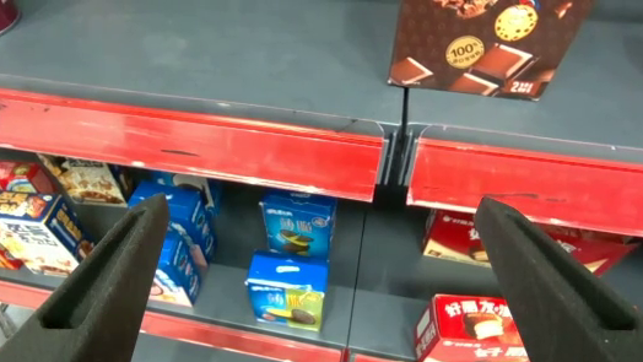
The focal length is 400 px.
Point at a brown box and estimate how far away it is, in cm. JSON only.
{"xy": [482, 44], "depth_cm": 21.0}
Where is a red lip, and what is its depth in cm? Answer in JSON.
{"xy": [151, 123], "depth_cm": 25.0}
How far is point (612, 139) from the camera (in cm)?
20.9
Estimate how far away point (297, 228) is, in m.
0.579
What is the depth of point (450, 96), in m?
0.236
